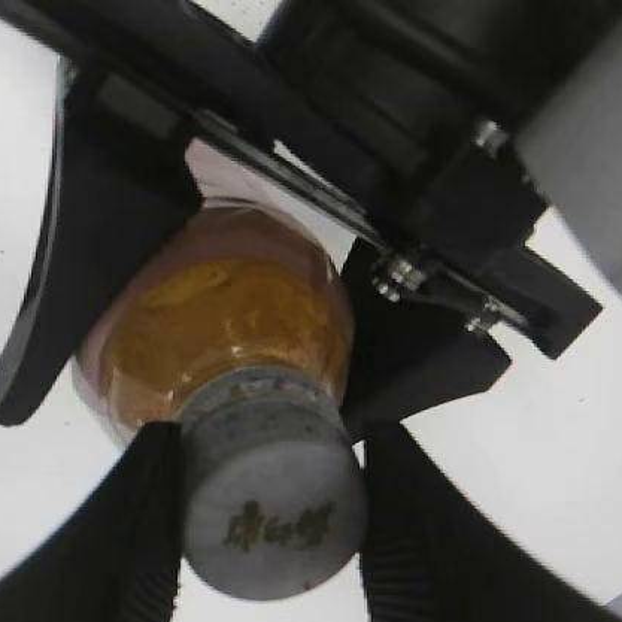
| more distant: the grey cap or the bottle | bottle |
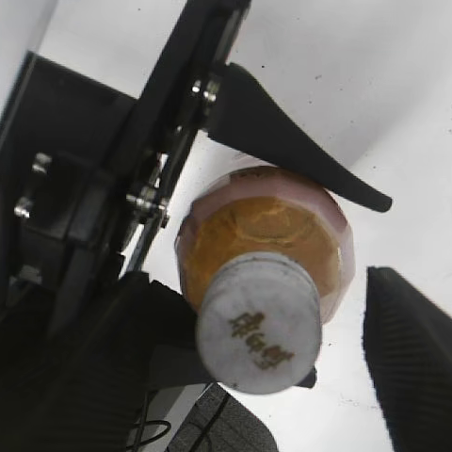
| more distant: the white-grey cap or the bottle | bottle |
